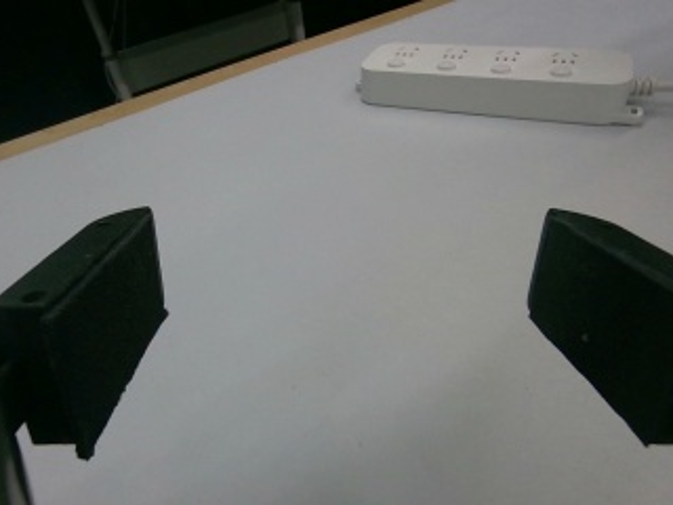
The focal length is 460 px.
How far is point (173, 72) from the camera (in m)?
1.638
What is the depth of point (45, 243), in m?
0.316
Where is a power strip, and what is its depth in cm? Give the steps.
Pixel: (528, 83)
Edge pixels: (362, 78), (631, 87)
Span in the image = √((631 − 362)² + (87 − 78)²) = 269 px
Physical span ≈ 20.0 cm
Depth = focal length × physical span / span in the image = 460 × 20.0 / 269 = 34.2 cm
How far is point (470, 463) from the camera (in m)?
0.169
